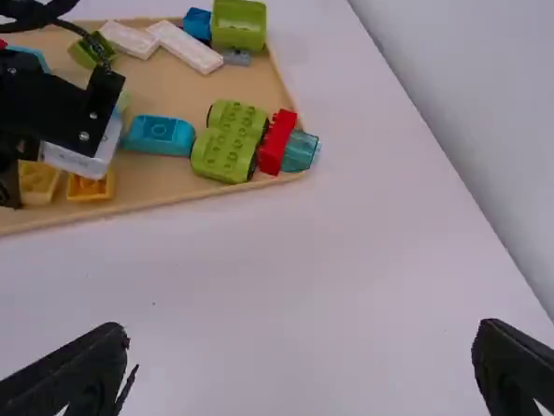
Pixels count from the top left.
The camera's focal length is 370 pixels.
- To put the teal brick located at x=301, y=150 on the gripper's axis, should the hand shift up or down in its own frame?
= down
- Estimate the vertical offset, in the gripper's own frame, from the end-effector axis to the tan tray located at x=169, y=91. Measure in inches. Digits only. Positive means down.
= -0.4
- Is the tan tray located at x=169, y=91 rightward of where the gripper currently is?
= no
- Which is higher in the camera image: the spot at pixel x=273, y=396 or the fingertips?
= the fingertips
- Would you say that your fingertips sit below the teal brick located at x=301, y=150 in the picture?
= yes
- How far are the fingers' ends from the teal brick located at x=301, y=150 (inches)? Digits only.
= 11.2
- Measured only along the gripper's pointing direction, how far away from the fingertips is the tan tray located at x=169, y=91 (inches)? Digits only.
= 14.0
